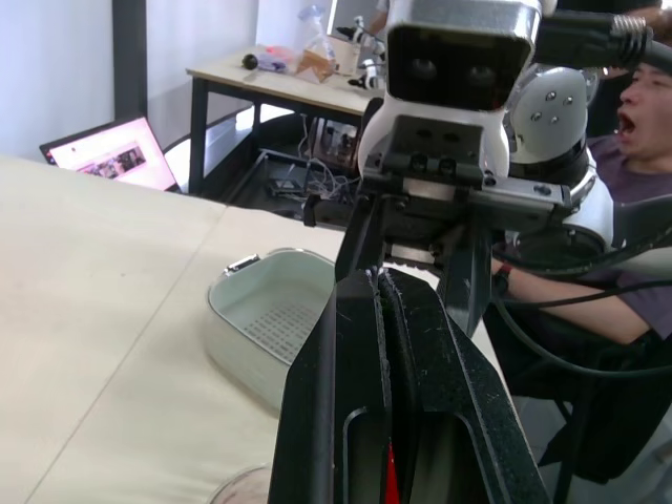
Between point column 474, row 320 and point column 523, row 101, which is at greater depth?
Point column 523, row 101 sits farther back.

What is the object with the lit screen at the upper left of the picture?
It is an open laptop.

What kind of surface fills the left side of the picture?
A cream-coloured tabletop

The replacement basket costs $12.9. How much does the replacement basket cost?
The replacement basket costs $12.9.

does point column 618, row 314 sit further than 100 centimetres away from the lens
no

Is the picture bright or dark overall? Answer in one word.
Bright

closer to camera: point column 374, row 287 or the person at pixel column 641, row 137?
The nearer one is point column 374, row 287.

